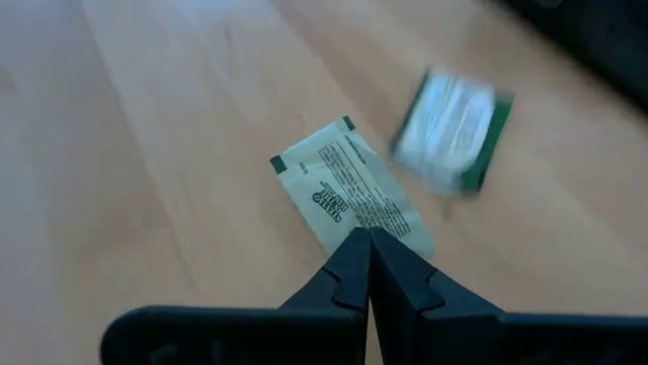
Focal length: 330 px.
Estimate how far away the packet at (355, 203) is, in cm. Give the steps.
Real span ≈ 4.0 cm
Opposite edges: (314, 232), (393, 178)
Span in pixels = √((393 − 314)² + (232 − 178)²) = 96 px
Distance from the camera = focal length × real span ÷ span in pixels = 330 × 4.0 ÷ 96 = 13.8 cm
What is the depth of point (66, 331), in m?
0.122
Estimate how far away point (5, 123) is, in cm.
16.5
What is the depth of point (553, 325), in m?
0.034
